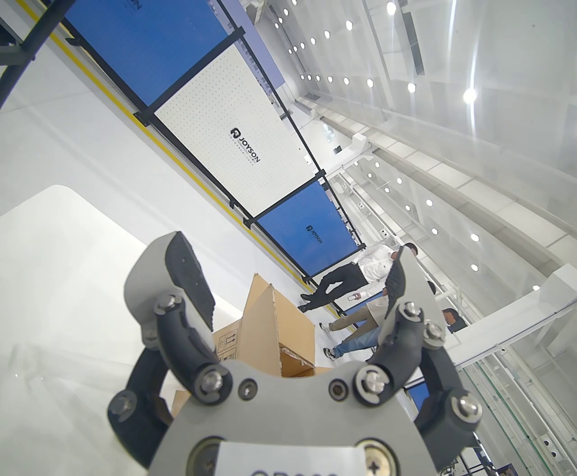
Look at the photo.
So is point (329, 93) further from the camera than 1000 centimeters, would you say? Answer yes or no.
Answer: No
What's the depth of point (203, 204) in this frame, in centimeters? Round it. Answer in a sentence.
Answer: The distance between the lens and point (203, 204) is 216 centimeters.
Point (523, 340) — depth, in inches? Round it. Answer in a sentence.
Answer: From the lens, point (523, 340) is about 183 inches away.
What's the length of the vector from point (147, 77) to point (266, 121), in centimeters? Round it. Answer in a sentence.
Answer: The distance separating point (147, 77) and point (266, 121) is roughly 115 centimeters.
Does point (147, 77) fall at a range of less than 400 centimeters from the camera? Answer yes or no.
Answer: Yes
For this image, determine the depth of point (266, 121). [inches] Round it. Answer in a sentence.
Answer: In this image, the depth of point (266, 121) is roughly 86 inches.
